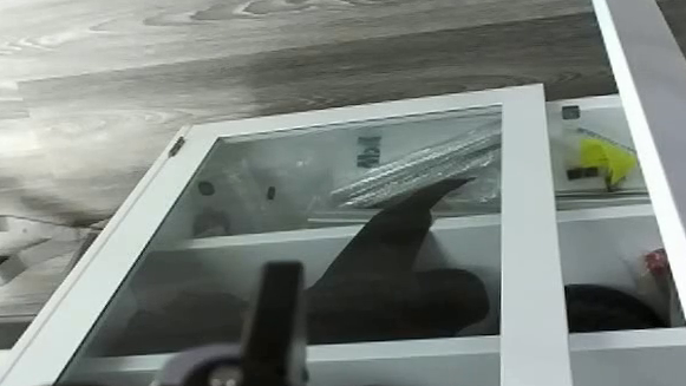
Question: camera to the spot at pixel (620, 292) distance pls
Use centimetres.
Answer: 113.6 cm.

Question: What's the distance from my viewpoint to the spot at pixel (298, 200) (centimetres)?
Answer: 148.0 cm, roughly.

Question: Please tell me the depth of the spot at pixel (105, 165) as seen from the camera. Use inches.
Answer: Estimated at 67.3 in.

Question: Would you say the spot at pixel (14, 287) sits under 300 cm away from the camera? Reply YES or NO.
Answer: YES

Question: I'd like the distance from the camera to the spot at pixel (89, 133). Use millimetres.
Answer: The spot at pixel (89, 133) sits about 1680 mm away.

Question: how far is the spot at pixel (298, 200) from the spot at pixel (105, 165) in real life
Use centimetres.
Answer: Best guess: 45.3 cm.

